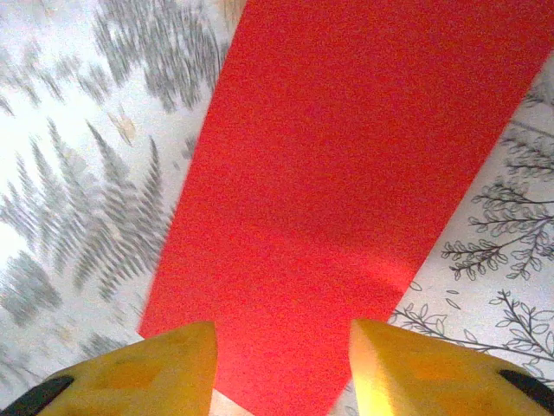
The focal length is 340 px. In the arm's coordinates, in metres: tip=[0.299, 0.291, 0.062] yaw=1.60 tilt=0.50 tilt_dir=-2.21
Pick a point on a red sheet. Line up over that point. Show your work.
Red sheet: at (358, 113)
Spot straight below the gripper: (329, 279)
Gap right in the picture ≈ 0.011 m
Gap up in the picture ≈ 0.066 m
Picture right, in the arm's axes = (cos(yaw), sin(yaw)) = (cos(1.60), sin(1.60)) = (-0.029, 1.000)
Picture up, in the arm's axes = (-sin(yaw), cos(yaw)) = (-1.000, -0.029)
Move = gap right × picture right + gap up × picture up = 0.011 × (-0.029, 1.000) + 0.066 × (-1.000, -0.029) = (-0.066, 0.009) m
Target = tip + move = (0.299, 0.291) + (-0.066, 0.009) = (0.233, 0.300) m
Distance to move = √((-0.066)² + 0.009²) = 0.067 m
Already lined up (within 0.02 m)? 0.067 ≥ 0.02, so no
